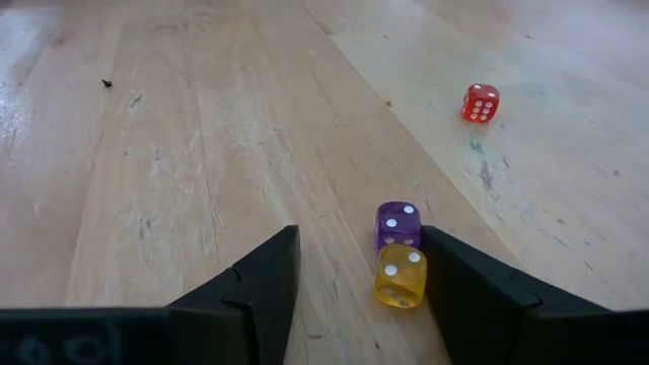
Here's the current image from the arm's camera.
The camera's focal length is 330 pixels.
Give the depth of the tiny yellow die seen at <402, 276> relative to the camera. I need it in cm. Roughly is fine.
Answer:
Approximately 9 cm.
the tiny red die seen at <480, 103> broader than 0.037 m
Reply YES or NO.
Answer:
NO
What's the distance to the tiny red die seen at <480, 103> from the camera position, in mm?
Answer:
Roughly 150 mm from the viewpoint.
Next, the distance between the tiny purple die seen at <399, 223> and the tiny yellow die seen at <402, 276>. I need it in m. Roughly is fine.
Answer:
About 0.02 m, straight-line.
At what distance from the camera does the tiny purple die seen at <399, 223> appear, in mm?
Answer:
Roughly 101 mm from the viewpoint.
